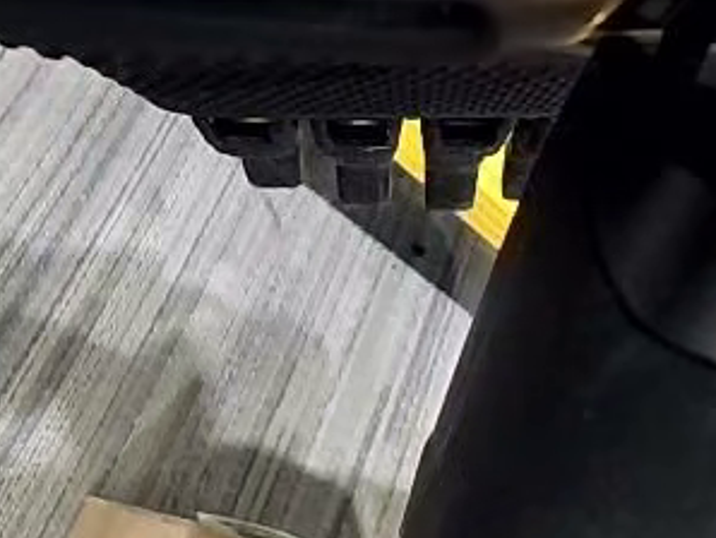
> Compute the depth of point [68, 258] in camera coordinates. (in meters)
Roughly 0.545 meters.
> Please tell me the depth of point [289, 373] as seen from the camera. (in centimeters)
Roughly 62.1 centimeters.
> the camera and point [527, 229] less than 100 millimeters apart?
Yes.
